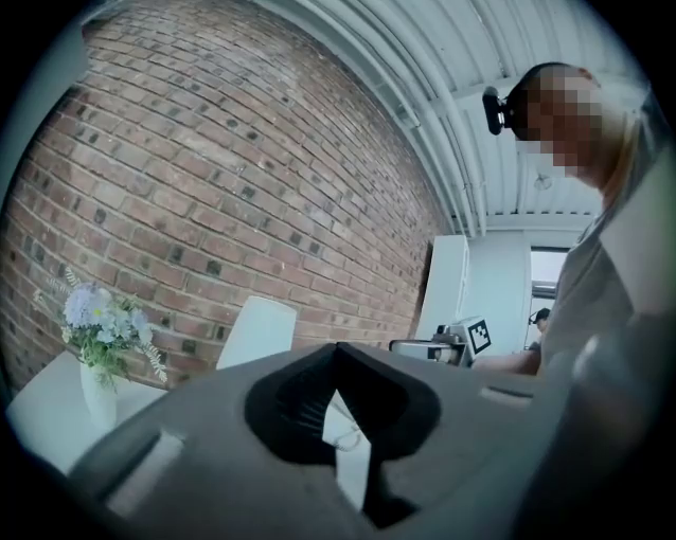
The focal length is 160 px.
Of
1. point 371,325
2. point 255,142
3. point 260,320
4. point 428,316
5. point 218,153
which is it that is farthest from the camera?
point 428,316

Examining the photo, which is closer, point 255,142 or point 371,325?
point 255,142

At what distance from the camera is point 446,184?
1.315 metres

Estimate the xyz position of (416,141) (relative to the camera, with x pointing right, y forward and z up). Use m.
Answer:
(0.710, 1.119, 1.158)

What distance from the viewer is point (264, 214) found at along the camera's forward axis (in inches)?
17.69

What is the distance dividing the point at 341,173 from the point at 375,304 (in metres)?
0.673

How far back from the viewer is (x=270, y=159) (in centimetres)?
43.6

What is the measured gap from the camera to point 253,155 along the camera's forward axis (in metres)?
0.400

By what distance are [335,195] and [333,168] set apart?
4.63 inches

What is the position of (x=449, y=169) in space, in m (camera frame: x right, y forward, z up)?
(1.065, 1.192, 0.954)

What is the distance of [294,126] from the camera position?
1.525ft

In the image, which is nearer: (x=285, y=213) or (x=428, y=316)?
(x=285, y=213)

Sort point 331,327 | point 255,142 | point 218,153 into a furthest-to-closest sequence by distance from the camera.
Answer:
point 331,327 → point 255,142 → point 218,153

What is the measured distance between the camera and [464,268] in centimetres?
108.9

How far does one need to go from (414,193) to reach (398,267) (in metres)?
0.636

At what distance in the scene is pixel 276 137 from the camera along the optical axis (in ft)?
1.418

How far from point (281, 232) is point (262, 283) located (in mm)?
172

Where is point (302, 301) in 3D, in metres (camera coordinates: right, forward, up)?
(-0.127, 0.560, -0.112)

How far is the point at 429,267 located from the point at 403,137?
115.3 cm

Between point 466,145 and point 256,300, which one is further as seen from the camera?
point 466,145

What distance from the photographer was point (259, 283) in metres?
0.458

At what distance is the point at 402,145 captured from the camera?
3.237 feet

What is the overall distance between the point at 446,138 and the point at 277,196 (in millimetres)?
1362
